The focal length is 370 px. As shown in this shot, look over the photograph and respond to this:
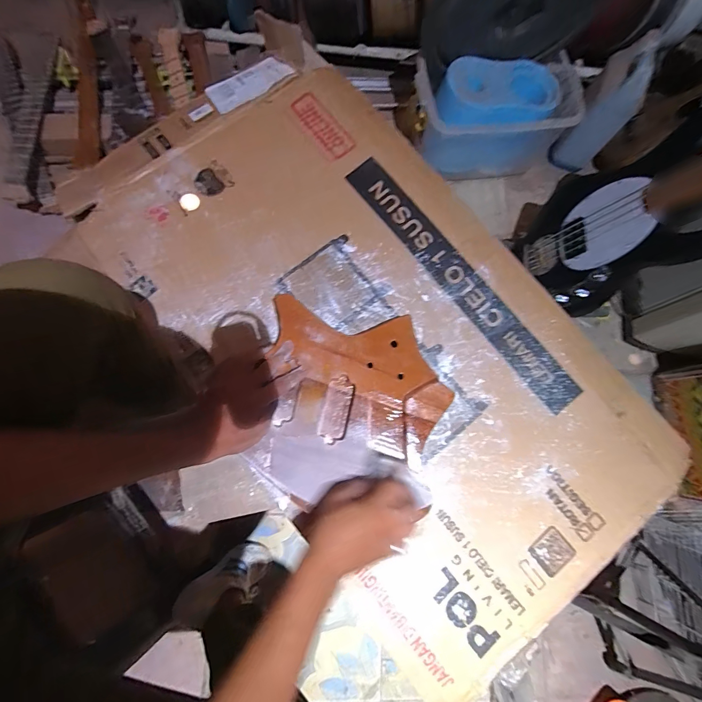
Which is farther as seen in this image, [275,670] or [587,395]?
[587,395]

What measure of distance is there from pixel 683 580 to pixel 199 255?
1.165 m

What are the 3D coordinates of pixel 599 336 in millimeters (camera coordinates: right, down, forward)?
(715, -41, 1060)

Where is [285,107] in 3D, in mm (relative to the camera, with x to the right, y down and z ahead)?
(-115, -424, 641)

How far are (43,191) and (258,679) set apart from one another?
1.248 m

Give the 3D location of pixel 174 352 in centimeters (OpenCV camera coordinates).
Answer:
(-26.9, 0.2, 56.2)

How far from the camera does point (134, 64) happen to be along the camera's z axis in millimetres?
1029

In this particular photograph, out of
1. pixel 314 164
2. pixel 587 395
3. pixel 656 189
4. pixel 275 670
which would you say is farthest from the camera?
pixel 656 189

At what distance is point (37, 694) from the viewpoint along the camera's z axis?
0.376 metres

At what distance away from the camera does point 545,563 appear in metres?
0.524

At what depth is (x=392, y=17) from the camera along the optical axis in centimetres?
99.0

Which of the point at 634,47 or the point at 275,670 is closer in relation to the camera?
the point at 275,670

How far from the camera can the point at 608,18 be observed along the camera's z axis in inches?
41.67

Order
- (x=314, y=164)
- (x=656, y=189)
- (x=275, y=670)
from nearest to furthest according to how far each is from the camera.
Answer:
(x=275, y=670), (x=314, y=164), (x=656, y=189)

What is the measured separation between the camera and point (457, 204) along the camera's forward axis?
1.994 ft

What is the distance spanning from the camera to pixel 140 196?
60.7 cm

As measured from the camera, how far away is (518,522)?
53.7 centimetres

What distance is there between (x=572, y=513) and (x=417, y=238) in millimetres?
479

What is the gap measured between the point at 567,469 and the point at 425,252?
1.301 feet

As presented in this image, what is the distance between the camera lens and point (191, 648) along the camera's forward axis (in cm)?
83.6

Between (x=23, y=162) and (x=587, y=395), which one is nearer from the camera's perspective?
(x=587, y=395)

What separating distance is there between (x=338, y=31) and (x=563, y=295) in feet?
3.089

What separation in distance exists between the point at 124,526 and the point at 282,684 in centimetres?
55.5
